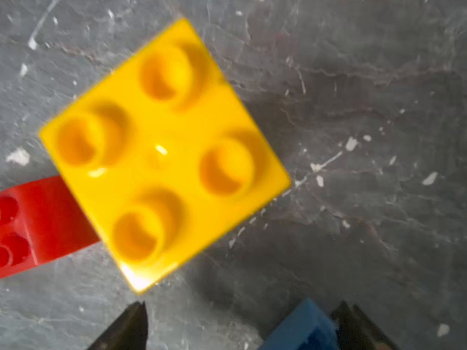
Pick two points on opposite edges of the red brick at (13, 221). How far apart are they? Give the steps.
True size ≈ 3.1 cm
Endpoints: (2, 191), (30, 269)
Size in the image = √((30 - 2)² + (269 - 191)²) = 83 px
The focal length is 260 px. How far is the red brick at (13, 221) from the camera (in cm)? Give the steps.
Depth = focal length · true size / size in the image = 260 · 3.1 / 83 = 9.7 cm
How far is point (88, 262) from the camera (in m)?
0.123
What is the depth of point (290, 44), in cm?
11.7
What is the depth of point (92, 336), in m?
0.123
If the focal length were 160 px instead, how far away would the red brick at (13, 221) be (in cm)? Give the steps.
Depth = focal length · true size / size in the image = 160 · 3.1 / 83 = 6.0 cm
